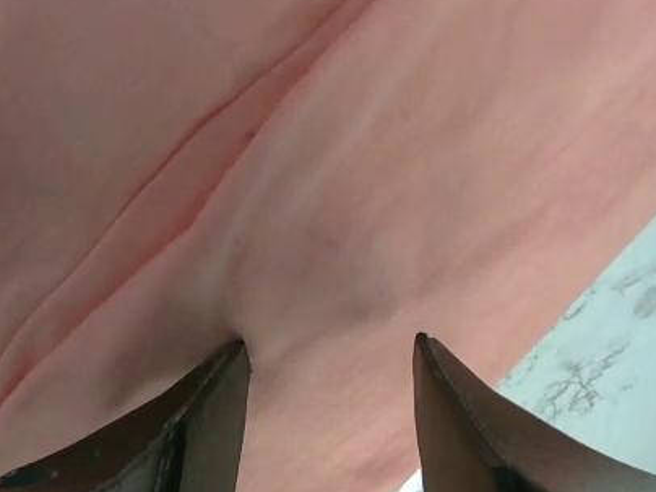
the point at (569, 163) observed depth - 6.5 inches
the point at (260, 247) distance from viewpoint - 5.5 inches
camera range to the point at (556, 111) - 6.1 inches
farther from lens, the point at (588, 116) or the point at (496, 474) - The point at (588, 116)
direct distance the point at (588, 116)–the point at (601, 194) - 1.0 inches
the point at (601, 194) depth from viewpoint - 6.9 inches
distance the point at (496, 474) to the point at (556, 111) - 4.2 inches
